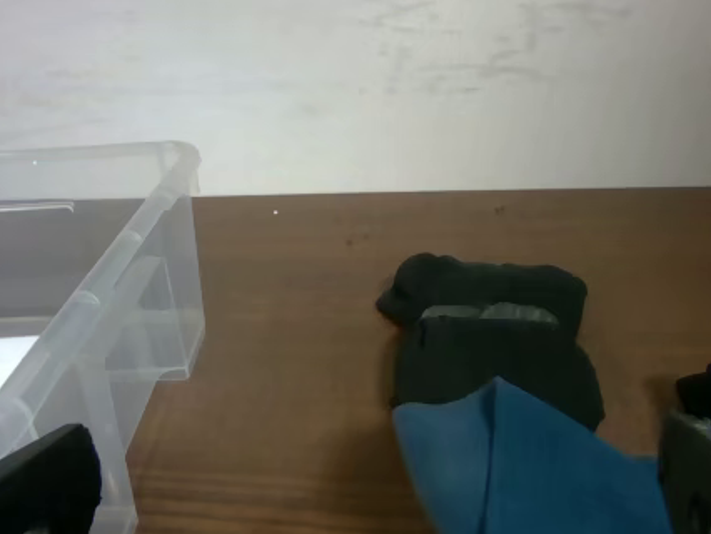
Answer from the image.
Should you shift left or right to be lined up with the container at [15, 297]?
Left
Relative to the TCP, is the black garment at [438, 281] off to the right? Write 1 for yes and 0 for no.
1
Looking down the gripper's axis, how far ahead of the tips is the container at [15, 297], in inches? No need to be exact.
12 inches
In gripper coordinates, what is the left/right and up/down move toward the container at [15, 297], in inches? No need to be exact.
Left: 11 inches, then down: 6 inches
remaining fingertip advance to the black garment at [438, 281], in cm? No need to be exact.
29 centimeters
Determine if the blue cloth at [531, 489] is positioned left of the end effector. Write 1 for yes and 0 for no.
0
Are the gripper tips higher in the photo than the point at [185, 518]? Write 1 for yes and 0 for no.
1
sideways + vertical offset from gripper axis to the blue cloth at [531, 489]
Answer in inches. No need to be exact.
Right: 3 inches, then down: 4 inches
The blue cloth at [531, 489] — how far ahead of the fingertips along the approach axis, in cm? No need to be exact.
7 centimeters
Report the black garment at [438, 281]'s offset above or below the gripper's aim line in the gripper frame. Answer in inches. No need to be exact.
Down: 4 inches
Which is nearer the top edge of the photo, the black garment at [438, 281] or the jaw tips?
The black garment at [438, 281]
